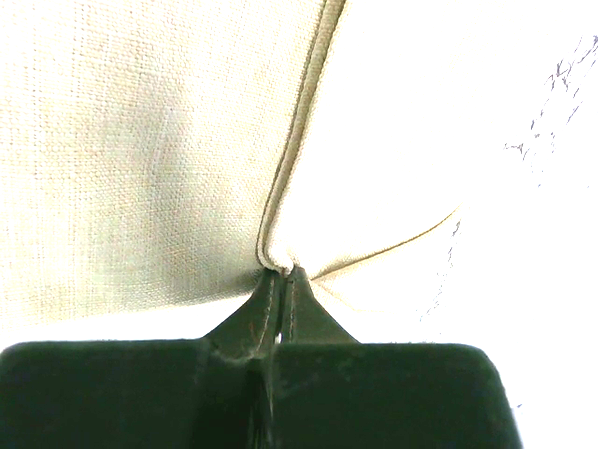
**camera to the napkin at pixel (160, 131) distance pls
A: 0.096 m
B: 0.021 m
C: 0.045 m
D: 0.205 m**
A

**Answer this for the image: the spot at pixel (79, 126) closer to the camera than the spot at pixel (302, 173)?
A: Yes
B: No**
A

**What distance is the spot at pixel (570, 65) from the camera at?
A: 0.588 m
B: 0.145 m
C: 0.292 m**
B

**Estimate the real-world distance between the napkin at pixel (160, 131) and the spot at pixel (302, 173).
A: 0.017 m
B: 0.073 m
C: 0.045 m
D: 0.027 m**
C

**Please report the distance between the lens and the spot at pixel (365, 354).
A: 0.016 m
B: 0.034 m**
B

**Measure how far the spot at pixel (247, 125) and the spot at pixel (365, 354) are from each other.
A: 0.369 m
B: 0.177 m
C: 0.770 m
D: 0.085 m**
D

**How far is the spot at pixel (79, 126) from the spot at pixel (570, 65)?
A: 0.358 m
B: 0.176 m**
B

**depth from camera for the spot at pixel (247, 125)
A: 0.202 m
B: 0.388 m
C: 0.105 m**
C

